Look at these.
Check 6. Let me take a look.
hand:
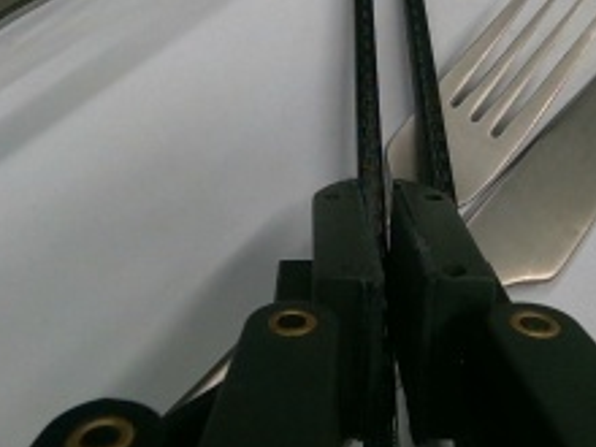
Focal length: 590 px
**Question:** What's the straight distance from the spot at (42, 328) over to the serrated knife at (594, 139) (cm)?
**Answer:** 12.7 cm

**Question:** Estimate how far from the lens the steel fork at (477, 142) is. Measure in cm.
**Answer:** 13.5 cm

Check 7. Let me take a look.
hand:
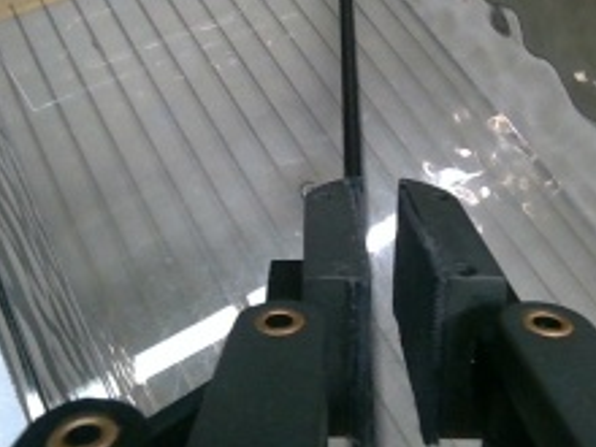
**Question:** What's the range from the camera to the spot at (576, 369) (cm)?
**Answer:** 6.3 cm

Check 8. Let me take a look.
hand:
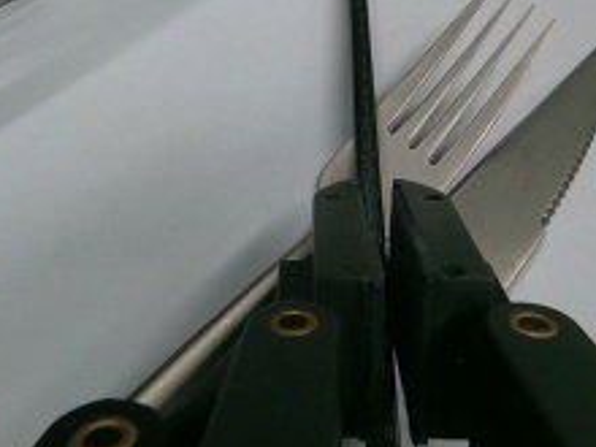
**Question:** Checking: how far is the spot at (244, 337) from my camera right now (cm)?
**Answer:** 6.9 cm

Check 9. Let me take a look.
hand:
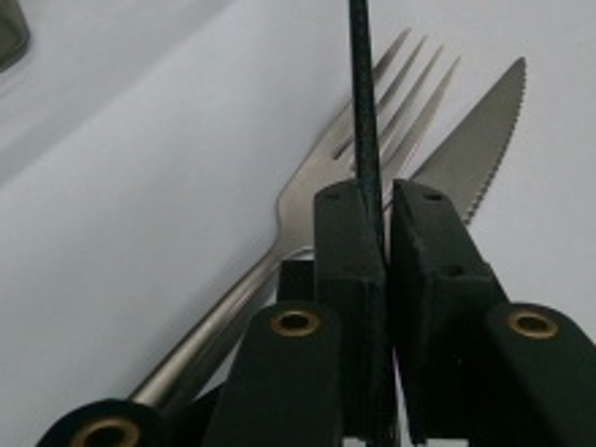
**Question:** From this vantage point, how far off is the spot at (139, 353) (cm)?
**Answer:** 13.4 cm

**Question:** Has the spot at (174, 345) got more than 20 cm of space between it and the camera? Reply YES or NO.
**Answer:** NO

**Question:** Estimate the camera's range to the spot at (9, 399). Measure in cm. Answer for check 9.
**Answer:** 12.8 cm

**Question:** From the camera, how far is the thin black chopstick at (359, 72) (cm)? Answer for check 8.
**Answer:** 14.0 cm

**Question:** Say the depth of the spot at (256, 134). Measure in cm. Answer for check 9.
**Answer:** 16.6 cm

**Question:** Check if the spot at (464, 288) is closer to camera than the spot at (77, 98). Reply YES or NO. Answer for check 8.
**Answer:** YES

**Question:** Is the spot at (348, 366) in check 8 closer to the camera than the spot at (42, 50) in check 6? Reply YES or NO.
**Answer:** YES

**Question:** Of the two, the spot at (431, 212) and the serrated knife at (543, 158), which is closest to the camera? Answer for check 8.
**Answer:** The spot at (431, 212)

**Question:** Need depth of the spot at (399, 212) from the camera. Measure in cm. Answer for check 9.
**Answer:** 9.5 cm

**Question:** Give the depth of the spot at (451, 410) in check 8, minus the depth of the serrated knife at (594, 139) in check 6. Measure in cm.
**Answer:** -5.8 cm

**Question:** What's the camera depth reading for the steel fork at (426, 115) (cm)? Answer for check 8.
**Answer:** 14.0 cm

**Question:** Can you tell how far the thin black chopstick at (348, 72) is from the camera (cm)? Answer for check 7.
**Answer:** 20.6 cm

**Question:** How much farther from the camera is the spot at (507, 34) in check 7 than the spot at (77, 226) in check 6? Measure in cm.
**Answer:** 6.0 cm

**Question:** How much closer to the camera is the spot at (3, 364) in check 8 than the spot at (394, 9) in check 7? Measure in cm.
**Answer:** 11.3 cm

